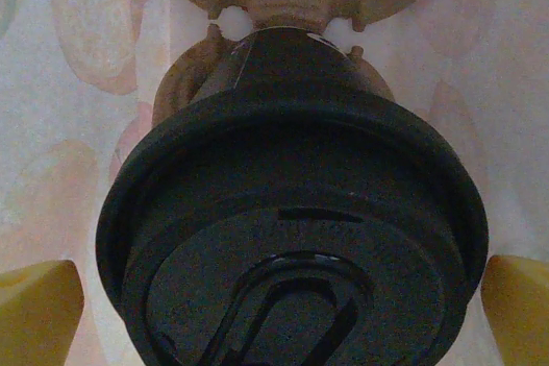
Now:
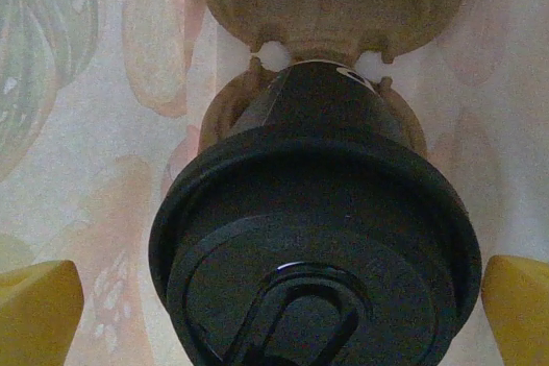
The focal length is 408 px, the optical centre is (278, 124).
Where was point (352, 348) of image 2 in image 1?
moved
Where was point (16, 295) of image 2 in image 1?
on the gripper
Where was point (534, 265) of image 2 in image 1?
on the gripper
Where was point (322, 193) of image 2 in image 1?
moved
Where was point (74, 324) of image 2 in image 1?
on the gripper
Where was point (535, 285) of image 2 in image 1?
on the gripper
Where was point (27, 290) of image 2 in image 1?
on the gripper
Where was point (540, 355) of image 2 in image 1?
on the gripper
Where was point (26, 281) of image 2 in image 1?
on the gripper
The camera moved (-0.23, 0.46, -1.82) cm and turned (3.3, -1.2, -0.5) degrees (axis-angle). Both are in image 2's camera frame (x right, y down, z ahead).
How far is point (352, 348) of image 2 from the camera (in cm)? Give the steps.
Match in image 1: it moved, so can't triangulate
Depth by eye ≈ 8.9 cm
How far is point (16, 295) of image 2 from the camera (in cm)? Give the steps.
Match in image 1: it moves with the camera, so can't triangulate
Depth by eye ≈ 7.4 cm
